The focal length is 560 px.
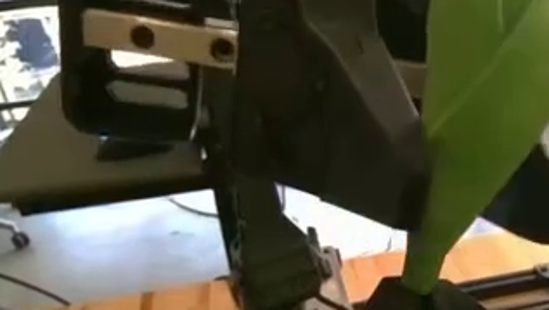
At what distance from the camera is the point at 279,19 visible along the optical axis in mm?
134

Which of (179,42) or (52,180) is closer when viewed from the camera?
(179,42)

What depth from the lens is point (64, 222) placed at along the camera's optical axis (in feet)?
8.65

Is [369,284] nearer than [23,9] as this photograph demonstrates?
Yes

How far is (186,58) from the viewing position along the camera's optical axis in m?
0.16

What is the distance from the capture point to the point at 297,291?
1.787ft

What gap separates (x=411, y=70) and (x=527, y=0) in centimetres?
6.6

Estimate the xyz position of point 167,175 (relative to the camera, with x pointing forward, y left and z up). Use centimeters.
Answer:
(93.5, 16.5, -3.5)

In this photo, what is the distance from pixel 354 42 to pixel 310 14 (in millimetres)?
14

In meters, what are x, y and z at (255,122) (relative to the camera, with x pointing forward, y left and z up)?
(0.144, 0.004, 0.008)

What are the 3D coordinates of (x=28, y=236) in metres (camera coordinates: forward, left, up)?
(2.563, 1.024, -0.353)

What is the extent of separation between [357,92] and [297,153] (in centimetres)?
3.4

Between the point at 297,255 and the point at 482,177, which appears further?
the point at 297,255

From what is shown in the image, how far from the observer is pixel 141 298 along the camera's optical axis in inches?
29.60

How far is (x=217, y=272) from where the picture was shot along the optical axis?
2.13m

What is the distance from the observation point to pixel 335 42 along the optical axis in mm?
118

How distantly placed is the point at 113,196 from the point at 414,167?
35.59 inches

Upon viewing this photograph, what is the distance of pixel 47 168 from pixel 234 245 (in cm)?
55.5

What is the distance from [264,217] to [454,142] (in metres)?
0.45

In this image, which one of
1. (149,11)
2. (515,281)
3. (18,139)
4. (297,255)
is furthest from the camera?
(18,139)

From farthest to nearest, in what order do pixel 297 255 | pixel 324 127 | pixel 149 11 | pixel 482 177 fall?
pixel 297 255, pixel 149 11, pixel 324 127, pixel 482 177

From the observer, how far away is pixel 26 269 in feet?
7.69

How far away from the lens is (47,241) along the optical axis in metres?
2.52
